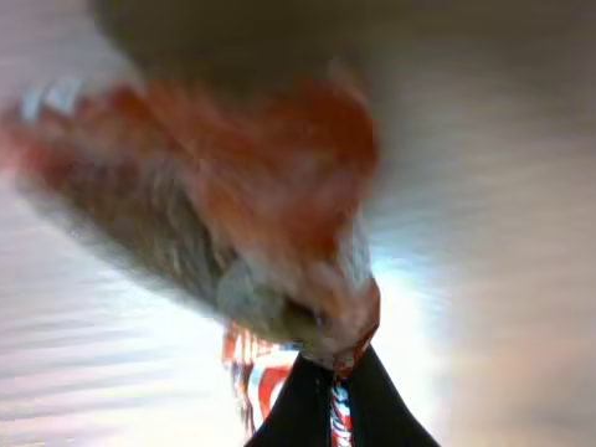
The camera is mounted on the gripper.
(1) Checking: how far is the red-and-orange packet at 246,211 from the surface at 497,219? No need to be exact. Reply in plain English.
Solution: They're about 6 cm apart.
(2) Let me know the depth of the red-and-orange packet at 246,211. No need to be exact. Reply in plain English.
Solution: Roughly 9 cm from the viewpoint.
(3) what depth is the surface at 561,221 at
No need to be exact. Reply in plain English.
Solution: I'd estimate 10 cm.
